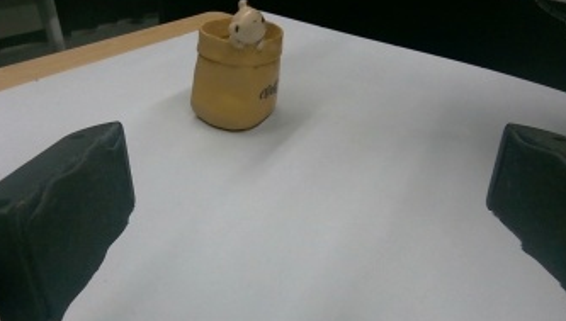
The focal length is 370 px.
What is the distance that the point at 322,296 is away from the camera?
0.20 m

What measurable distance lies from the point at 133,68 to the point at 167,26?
0.729ft

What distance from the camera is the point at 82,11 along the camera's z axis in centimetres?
214.6

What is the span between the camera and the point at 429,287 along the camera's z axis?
8.28 inches

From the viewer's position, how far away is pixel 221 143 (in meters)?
0.31

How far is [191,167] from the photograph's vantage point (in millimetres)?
277

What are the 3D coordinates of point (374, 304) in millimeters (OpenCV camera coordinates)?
(49, 77, 198)

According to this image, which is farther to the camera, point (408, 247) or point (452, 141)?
point (452, 141)

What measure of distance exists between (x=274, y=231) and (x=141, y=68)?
27.7cm

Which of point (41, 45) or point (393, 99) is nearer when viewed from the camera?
point (393, 99)

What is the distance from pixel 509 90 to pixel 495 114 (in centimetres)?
9.3

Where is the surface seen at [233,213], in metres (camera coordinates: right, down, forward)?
(-0.032, 0.035, 0.243)

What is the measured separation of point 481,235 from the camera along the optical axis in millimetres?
249

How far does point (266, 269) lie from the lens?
21.0 cm

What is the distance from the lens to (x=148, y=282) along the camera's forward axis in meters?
0.20

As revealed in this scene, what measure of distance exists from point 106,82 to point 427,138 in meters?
0.33

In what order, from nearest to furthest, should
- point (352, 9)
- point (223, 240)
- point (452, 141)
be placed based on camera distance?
point (223, 240)
point (452, 141)
point (352, 9)

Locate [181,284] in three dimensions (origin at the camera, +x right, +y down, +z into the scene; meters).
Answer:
(-0.054, 0.066, 0.197)

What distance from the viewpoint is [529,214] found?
0.263 ft

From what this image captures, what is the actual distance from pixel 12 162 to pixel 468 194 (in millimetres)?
338

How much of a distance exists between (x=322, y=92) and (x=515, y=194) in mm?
335

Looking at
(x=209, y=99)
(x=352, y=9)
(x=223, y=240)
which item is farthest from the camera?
(x=352, y=9)
